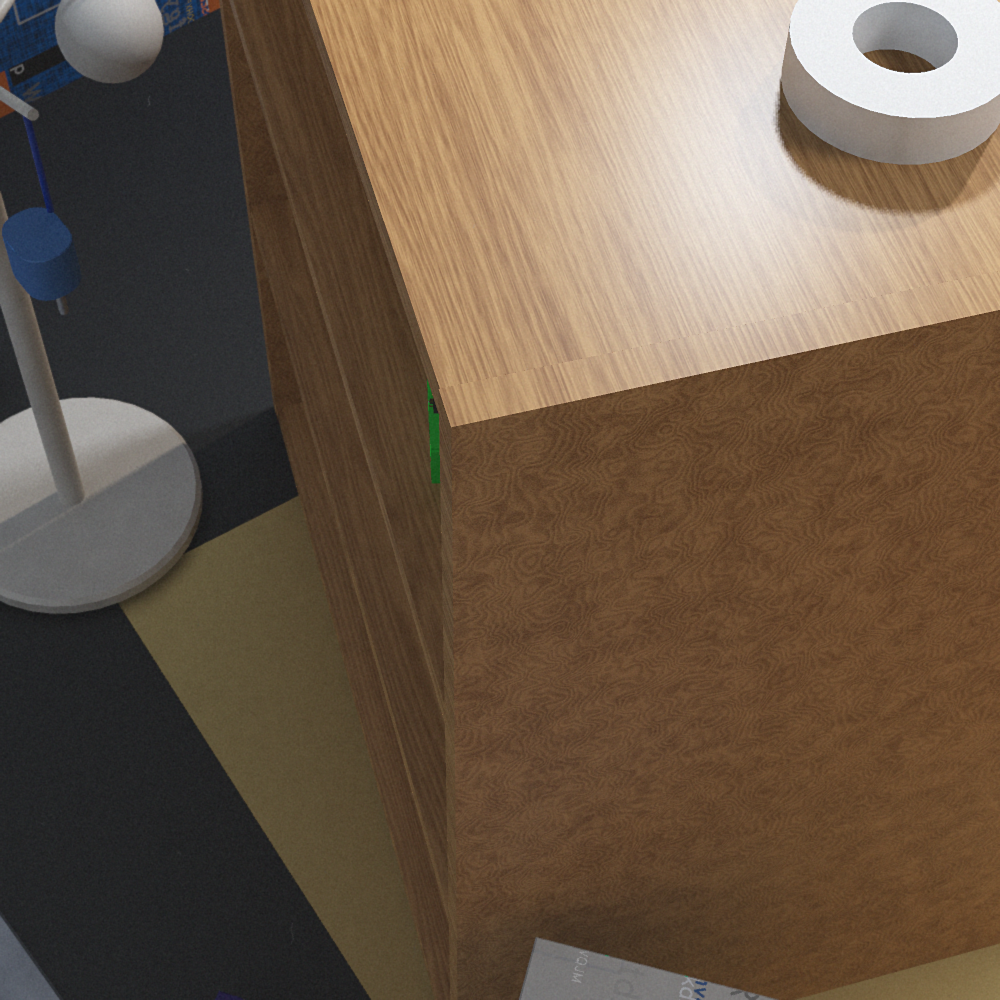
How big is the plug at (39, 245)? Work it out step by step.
Real span: about 4.2 cm
Opposite edges: (29, 208), (55, 298)
Apparent span = sqrt((55 - 29)^2 + (298 - 208)^2) = 94 px
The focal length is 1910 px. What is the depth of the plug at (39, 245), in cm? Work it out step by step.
Distance from the camera = focal length * real span / apparent span = 1910 * 4.2 / 94 = 85.3 cm
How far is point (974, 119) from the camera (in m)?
0.56
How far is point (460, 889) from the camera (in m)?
0.76
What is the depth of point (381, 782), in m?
1.05
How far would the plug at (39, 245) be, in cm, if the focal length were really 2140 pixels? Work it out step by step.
Distance from the camera = focal length * real span / apparent span = 2140 * 4.2 / 94 = 95.6 cm
